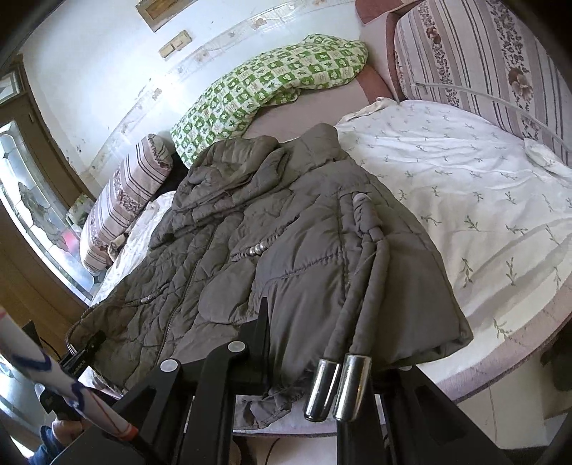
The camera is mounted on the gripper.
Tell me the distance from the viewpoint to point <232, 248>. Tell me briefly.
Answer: Point <232, 248> has a depth from the camera of 30.9 cm.
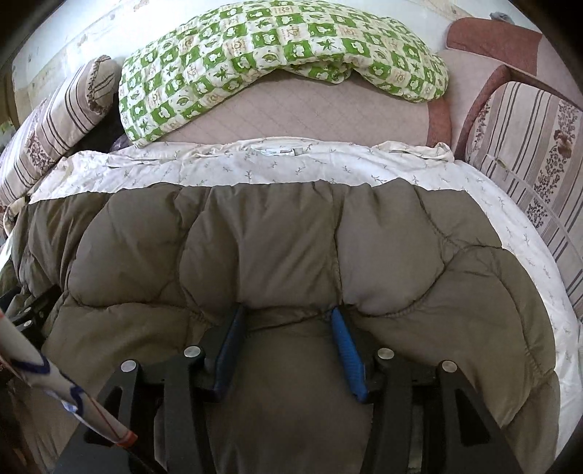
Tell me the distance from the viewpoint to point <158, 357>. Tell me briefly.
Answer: Point <158, 357> has a depth from the camera of 8.3 cm.
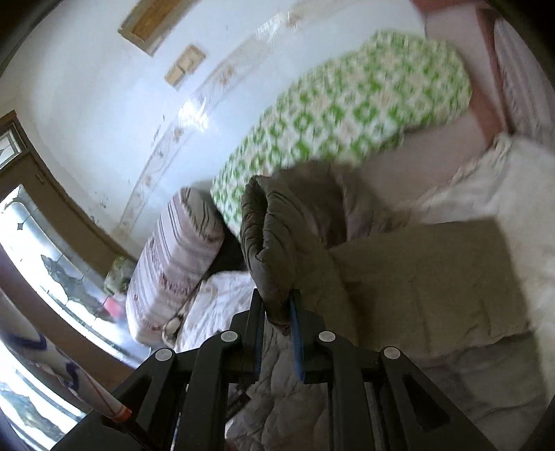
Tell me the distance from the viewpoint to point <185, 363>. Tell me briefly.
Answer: Point <185, 363> has a depth from the camera of 6.3 cm.
